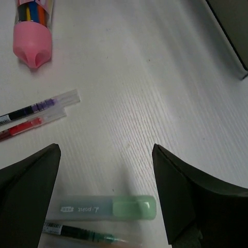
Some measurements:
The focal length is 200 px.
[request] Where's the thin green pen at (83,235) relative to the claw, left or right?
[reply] left
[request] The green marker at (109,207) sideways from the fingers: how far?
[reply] 0.1 centimeters right
